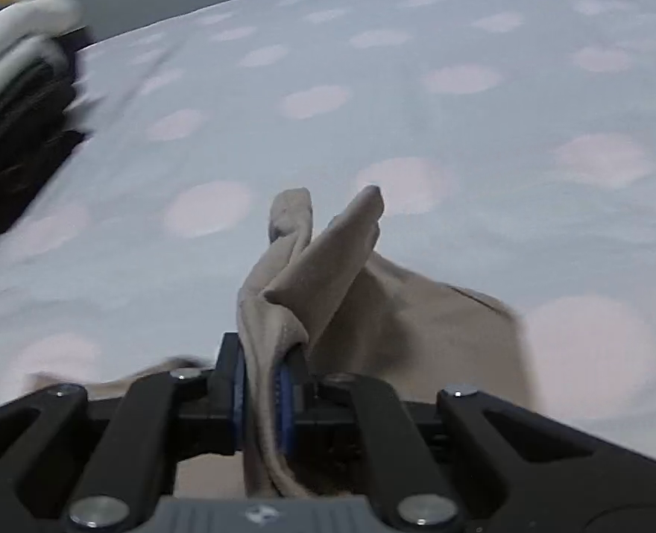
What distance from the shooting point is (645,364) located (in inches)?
9.36

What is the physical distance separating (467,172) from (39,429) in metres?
0.362

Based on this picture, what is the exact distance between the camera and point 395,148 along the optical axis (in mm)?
438

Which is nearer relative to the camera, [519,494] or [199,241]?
[519,494]

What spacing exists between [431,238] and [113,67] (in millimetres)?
744

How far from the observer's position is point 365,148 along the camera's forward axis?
0.449m

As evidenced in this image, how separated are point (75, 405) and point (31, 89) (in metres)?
0.559

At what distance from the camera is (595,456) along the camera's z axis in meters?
0.068

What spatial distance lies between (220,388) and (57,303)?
32.4cm

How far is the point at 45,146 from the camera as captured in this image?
521mm

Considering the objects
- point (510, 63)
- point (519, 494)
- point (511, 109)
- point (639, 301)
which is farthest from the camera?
point (510, 63)

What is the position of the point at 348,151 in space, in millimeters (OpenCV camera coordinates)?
(17, -93, 448)

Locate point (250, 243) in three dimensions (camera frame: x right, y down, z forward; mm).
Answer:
(-53, -16, 383)

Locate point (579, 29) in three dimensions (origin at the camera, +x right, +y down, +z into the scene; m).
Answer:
(0.303, -0.267, 0.564)

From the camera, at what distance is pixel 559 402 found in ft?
0.780

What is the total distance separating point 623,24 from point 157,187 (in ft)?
1.830

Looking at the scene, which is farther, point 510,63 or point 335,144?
point 510,63

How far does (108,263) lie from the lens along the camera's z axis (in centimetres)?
39.8

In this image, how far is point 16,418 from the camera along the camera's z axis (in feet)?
0.250

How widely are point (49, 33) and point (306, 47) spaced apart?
0.332m

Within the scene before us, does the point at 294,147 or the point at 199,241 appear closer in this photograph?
the point at 199,241

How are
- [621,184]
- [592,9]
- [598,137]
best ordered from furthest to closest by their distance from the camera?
1. [592,9]
2. [598,137]
3. [621,184]

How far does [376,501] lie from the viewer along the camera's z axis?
64mm
